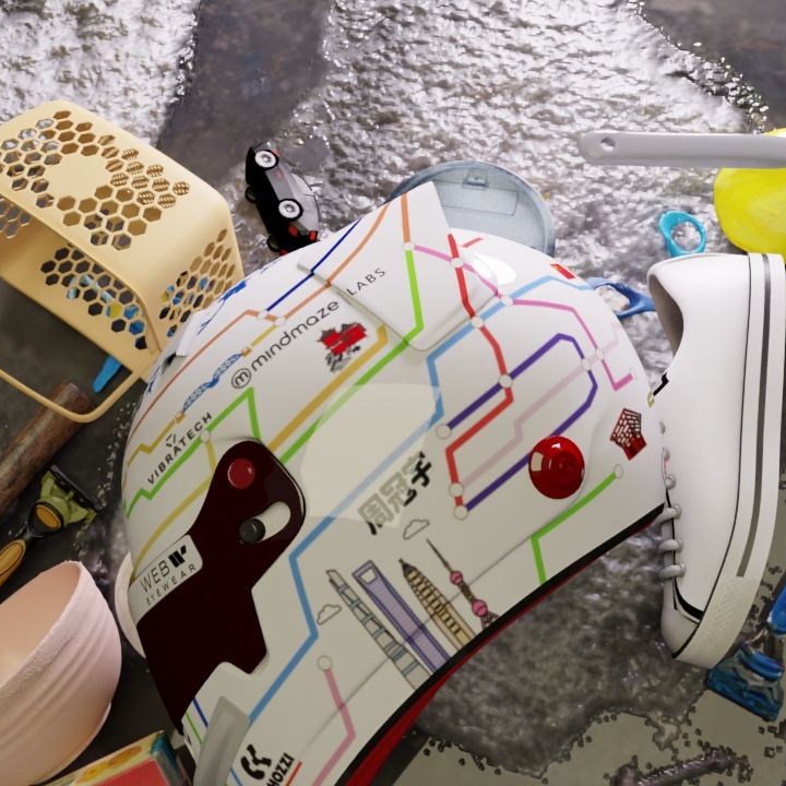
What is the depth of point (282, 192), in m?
0.688
